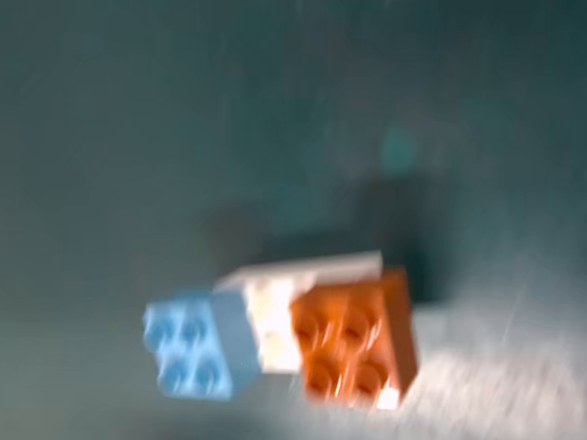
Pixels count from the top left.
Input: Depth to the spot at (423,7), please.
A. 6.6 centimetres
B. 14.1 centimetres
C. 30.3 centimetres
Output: B
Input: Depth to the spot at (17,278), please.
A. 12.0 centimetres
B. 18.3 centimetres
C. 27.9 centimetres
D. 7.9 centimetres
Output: C
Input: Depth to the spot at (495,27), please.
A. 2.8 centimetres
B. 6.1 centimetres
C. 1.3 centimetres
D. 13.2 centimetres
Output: D
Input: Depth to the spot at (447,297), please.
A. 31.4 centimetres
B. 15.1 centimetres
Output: B
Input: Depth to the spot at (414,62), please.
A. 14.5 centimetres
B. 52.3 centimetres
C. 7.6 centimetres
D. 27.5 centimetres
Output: A
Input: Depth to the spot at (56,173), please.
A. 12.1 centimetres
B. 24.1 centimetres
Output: B
